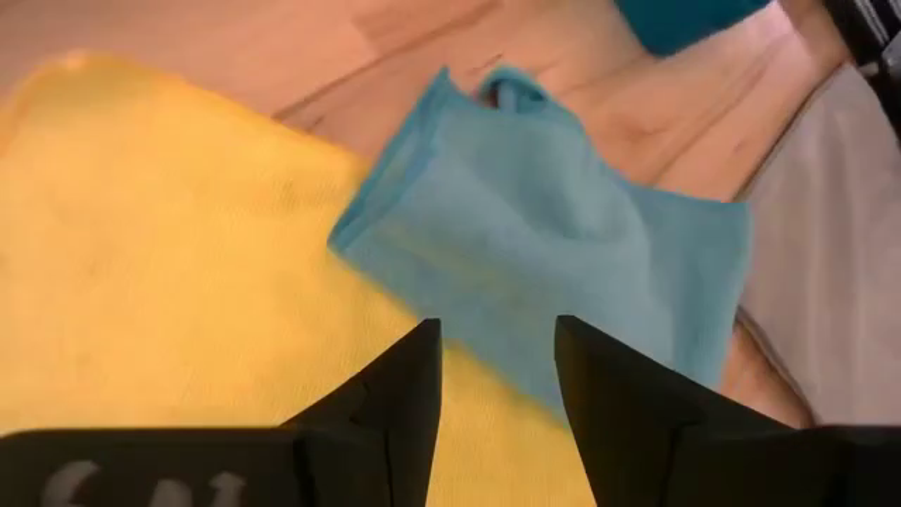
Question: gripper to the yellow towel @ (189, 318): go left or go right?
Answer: Left

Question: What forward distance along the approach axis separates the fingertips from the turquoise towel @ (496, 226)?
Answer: ~9.8 cm

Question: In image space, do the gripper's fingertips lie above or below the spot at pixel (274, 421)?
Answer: Above

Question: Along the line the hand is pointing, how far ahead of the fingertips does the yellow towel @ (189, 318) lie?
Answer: ~6.6 cm

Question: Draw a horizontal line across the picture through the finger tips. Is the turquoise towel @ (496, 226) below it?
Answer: No

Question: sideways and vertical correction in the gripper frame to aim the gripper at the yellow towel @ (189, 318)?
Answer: 11.7 cm to the left, 3.0 cm down

